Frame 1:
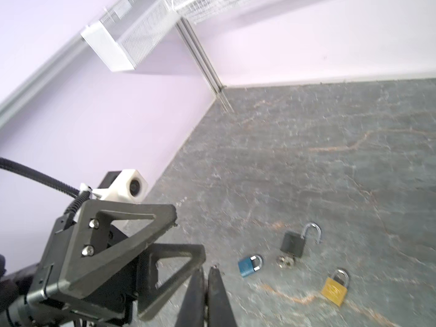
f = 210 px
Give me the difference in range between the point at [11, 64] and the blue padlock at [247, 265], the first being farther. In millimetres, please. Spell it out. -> Fifty-seven millimetres
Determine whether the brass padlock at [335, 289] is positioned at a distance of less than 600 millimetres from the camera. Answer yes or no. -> Yes
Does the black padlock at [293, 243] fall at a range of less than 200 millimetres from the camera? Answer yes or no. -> No
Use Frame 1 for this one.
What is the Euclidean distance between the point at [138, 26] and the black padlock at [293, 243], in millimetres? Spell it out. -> Five hundred fourteen millimetres
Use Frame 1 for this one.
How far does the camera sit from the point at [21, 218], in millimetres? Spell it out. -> Four hundred eighty-two millimetres
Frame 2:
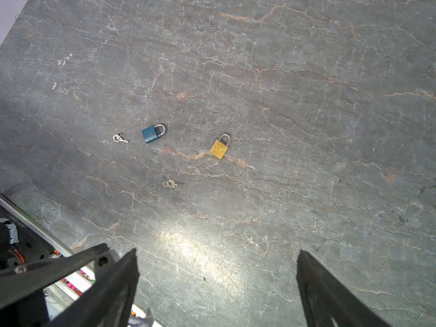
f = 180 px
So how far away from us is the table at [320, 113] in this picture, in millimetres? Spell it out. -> Three hundred twenty-two millimetres
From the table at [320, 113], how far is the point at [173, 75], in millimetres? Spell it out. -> Two hundred eighty millimetres
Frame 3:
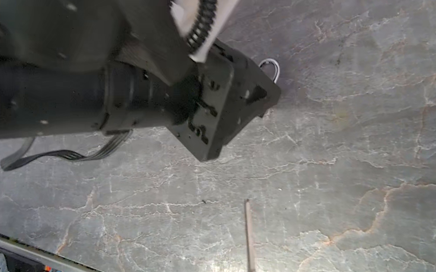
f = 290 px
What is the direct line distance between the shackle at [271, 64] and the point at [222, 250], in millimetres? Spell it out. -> One hundred eighty-nine millimetres
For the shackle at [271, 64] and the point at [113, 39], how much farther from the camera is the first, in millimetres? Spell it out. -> One hundred ninety-one millimetres
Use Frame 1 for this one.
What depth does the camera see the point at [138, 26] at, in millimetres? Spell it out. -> Four hundred forty-five millimetres
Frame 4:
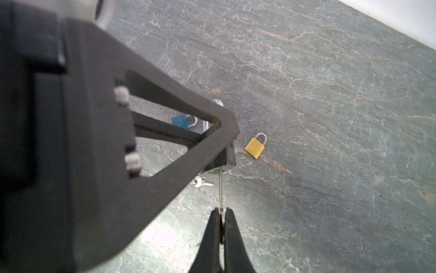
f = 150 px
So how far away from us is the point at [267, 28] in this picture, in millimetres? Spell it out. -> Three hundred thirty-seven millimetres
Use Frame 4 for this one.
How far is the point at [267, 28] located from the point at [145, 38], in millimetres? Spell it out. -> Two hundred sixty-three millimetres
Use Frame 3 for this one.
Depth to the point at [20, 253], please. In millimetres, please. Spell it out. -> Four hundred ninety millimetres
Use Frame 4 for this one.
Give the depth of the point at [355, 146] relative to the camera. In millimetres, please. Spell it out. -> Two hundred sixty-six millimetres
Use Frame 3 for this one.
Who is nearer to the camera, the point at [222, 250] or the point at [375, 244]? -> The point at [375, 244]
